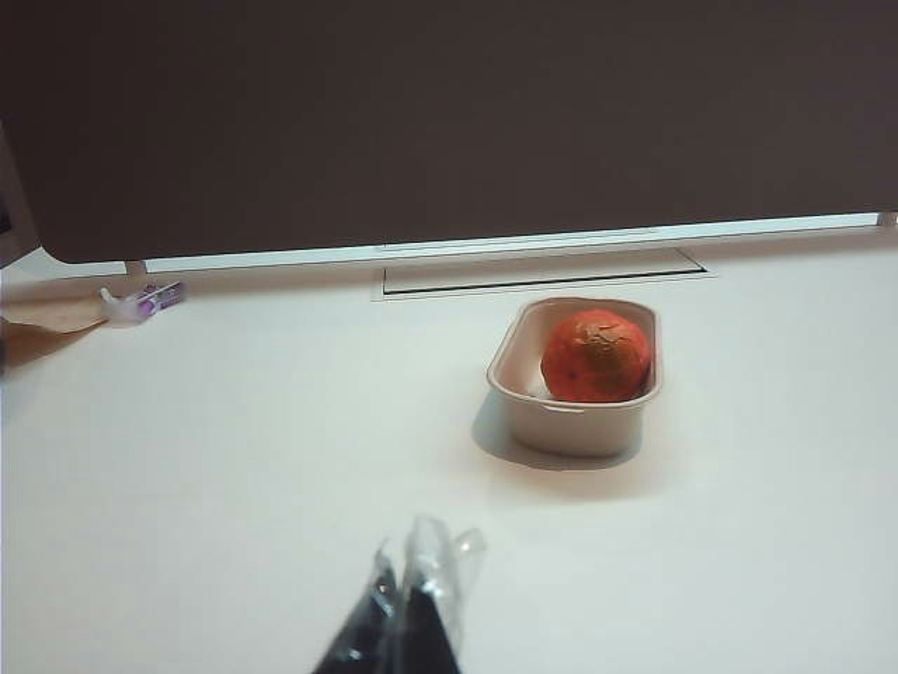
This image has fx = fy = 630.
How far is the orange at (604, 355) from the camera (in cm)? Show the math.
True size ≈ 7.4 cm
Endpoints: (542, 355), (653, 355)
Apparent size = 653 − 542 = 111 px
Distance from the camera = focal length × true size / apparent size = 630 × 7.4 / 111 = 42.0 cm
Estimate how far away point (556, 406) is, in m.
0.382
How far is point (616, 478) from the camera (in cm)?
39.5
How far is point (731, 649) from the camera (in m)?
0.281
